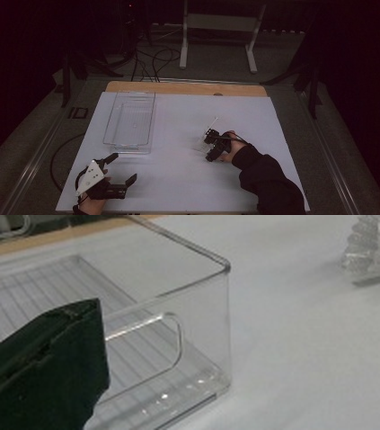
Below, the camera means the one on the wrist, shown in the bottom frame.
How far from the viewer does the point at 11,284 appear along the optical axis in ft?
1.184

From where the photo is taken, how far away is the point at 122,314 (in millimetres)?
162

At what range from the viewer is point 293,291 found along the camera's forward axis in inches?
12.35

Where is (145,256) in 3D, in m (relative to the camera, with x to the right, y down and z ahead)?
(-0.029, -0.045, 0.264)

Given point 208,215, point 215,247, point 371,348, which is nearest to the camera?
point 371,348

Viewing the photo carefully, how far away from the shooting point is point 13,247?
0.394m

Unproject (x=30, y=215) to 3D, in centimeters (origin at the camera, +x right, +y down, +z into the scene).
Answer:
(-14.0, -9.6, 36.7)

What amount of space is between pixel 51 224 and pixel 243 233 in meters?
0.196

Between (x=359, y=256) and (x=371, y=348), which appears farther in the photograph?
(x=359, y=256)

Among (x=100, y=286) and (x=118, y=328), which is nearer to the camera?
(x=118, y=328)

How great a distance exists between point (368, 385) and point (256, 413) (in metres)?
0.071

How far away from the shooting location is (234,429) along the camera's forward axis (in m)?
0.201

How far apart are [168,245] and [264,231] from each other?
23.8 cm

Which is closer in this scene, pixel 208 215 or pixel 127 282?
pixel 127 282

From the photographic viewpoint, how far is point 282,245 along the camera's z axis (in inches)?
15.58

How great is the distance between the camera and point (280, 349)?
9.90 inches

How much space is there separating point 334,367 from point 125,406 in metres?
0.127

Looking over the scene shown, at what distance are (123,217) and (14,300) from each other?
129mm

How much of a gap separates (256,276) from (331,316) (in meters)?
0.089

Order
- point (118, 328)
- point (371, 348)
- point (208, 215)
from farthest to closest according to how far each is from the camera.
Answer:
1. point (208, 215)
2. point (371, 348)
3. point (118, 328)

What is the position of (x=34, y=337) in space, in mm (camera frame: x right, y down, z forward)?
(-28, 3, 77)

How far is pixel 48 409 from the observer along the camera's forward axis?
74 mm

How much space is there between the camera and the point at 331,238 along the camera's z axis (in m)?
0.406
